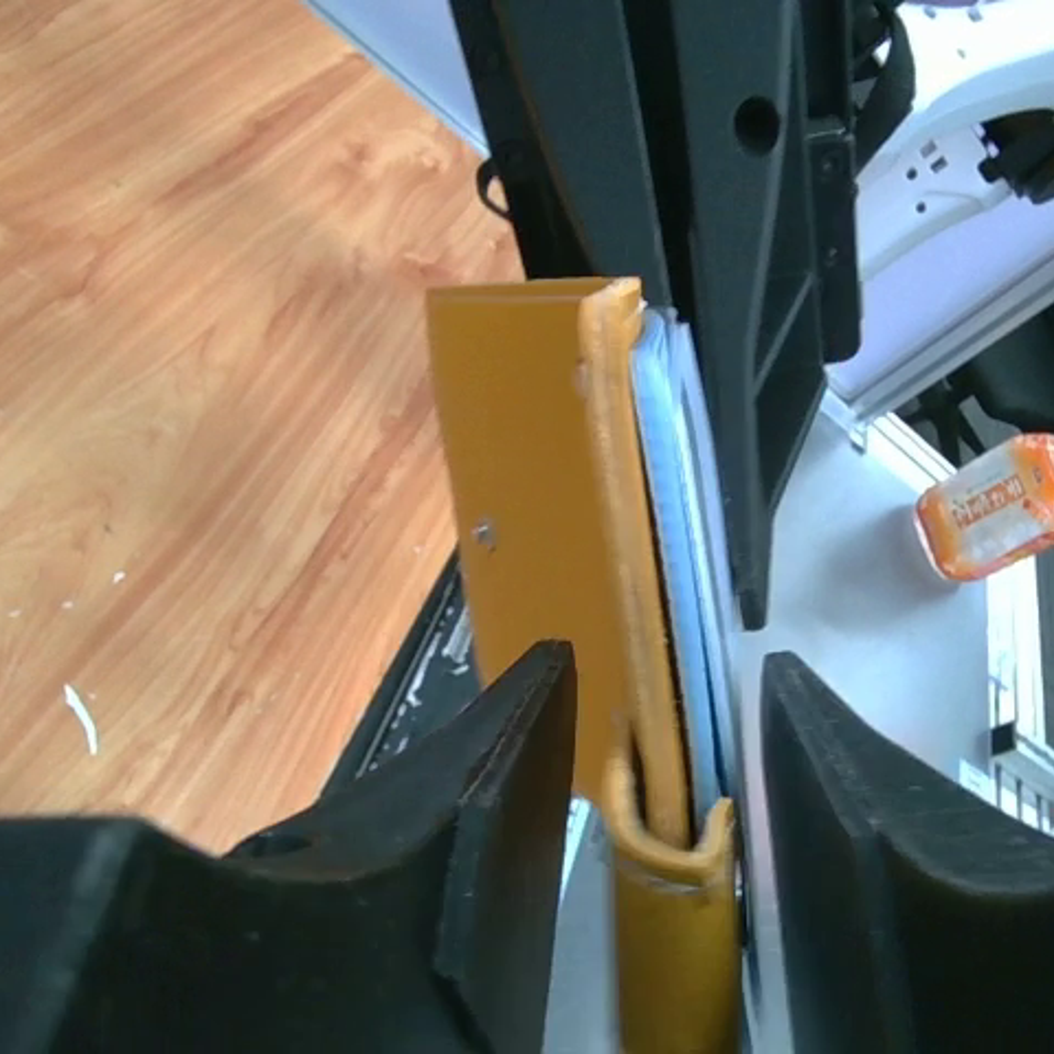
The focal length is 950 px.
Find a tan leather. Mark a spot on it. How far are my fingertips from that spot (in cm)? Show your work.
Where the fingertips would meet: pixel (657, 655), depth ≈ 14.9 cm
Tan leather: pixel (675, 883), depth ≈ 12.1 cm
Ahead = object depth − fingertip depth = 12.1 − 14.9 = -2.8 cm
Right of the fingertips ≈ 0.2 cm
Down from the fingertips ≈ 2.6 cm
Distance = √(ahead² + right² + down²) = √((-2.8)² + 0.2² + 2.6²) = 3.8 cm
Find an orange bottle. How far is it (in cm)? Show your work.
Location: (1011, 506)
Edge pixels: (1001, 445), (1051, 545)
Apparent size = √((1051 − 1001)² + (545 − 445)²) = 112 px
True size ≈ 10.2 cm
Depth = focal length × true size / apparent size = 950 × 10.2 / 112 = 86.5 cm
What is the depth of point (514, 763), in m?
0.10
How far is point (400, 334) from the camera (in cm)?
63.7
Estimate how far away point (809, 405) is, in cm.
20.1
